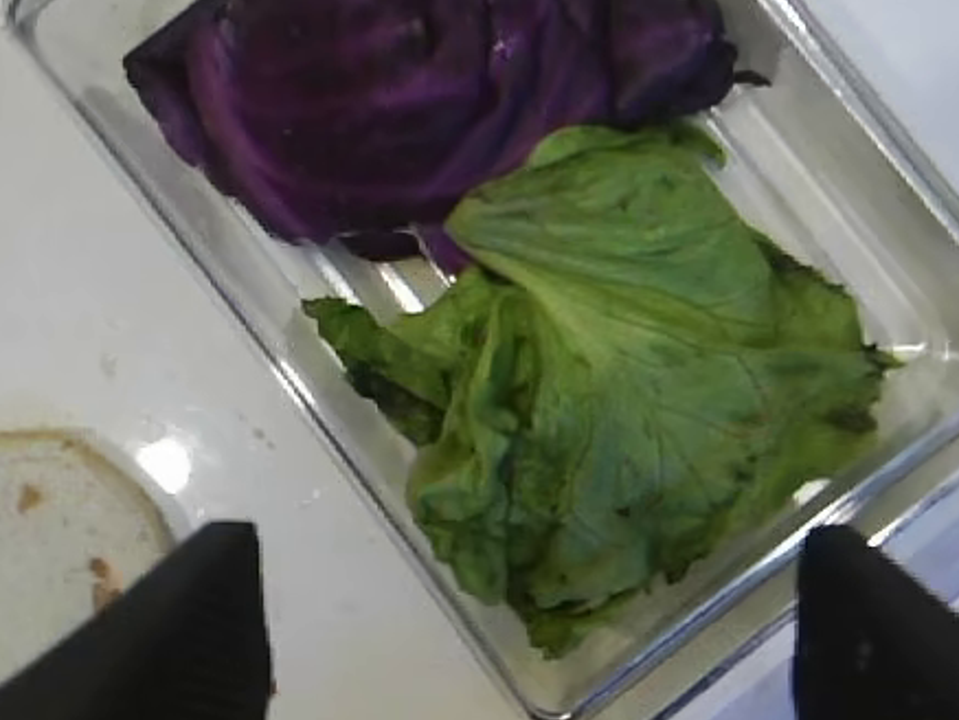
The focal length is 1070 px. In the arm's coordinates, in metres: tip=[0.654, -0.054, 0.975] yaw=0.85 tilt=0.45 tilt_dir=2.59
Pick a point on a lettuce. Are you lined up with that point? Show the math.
Lettuce: pixel (622, 391)
Where the gripper would land: (568, 494)
Offset right in the picture ≈ 0.011 m
Offset up in the picture ≈ 0.022 m
Picture right, in the arm's axes = (cos(yaw), sin(yaw)) = (cos(0.85), sin(0.85)) = (0.660, 0.751)
Picture up, in the arm's axes = (-sin(yaw), cos(yaw)) = (-0.751, 0.660)
Move = offset right · picture right + offset up · picture up = 0.011 · (0.660, 0.751) + 0.022 · (-0.751, 0.660) = (-0.009, 0.023) m
Target = tip + move = (0.654, -0.054) + (-0.009, 0.023) = (0.645, -0.031) m
Distance to move = √((-0.009)² + 0.023²) = 0.025 m
Lined up (within 0.02 m)? 0.025 ≥ 0.02, so no
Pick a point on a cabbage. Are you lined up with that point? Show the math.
Cabbage: pixel (461, 3)
Where the gripper would land: (568, 494)
Offset right in the picture ≈ -0.023 m
Offset up in the picture ≈ 0.105 m
Picture right, in the arm's axes = (cos(yaw), sin(yaw)) = (cos(0.85), sin(0.85)) = (0.660, 0.751)
Picture up, in the arm's axes = (-sin(yaw), cos(yaw)) = (-0.751, 0.660)
Move = offset right · picture right + offset up · picture up = -0.023 · (0.660, 0.751) + 0.105 · (-0.751, 0.660) = (-0.094, 0.052) m
Target = tip + move = (0.654, -0.054) + (-0.094, 0.052) = (0.560, -0.002) m
Distance to move = √((-0.094)² + 0.052²) = 0.107 m
Lined up (within 0.02 m)? 0.107 ≥ 0.02, so no
